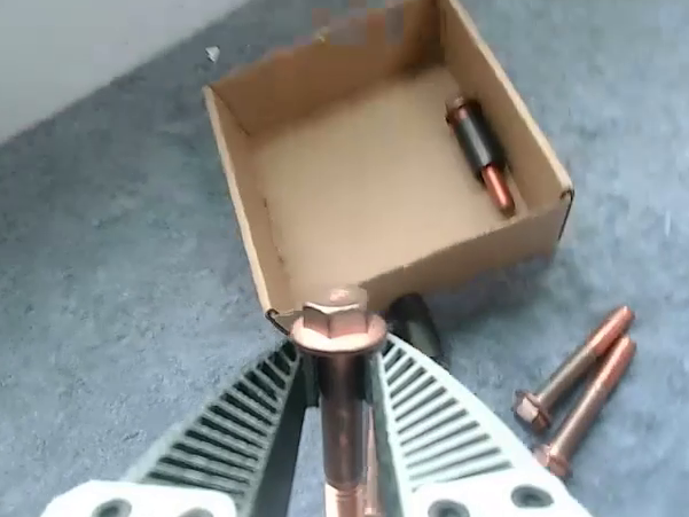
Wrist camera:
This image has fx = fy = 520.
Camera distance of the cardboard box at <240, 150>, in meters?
It's 0.319 m away.

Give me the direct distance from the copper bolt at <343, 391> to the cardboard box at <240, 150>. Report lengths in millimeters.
Around 233 mm.

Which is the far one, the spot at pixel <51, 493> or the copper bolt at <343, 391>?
My answer is the spot at pixel <51, 493>.

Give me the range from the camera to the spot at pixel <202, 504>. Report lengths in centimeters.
Maybe 7.2 cm.

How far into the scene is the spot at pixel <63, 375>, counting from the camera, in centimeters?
Its depth is about 31.3 cm.

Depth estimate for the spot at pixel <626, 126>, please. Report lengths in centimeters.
Close to 29.0 cm.

